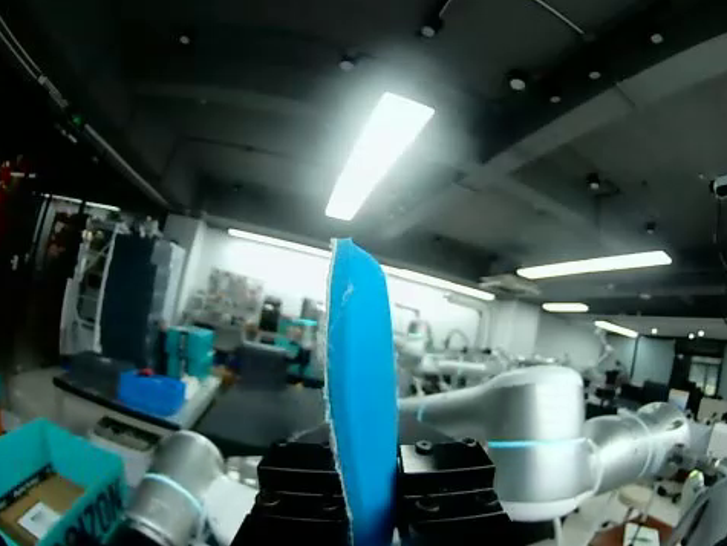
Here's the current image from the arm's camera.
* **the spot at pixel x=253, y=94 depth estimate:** 2.51 metres.
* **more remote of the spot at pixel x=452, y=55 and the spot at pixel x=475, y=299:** The spot at pixel x=475, y=299.
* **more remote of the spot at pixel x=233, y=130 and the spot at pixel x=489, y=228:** The spot at pixel x=489, y=228.
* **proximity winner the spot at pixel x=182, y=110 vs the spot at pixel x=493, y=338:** The spot at pixel x=182, y=110.
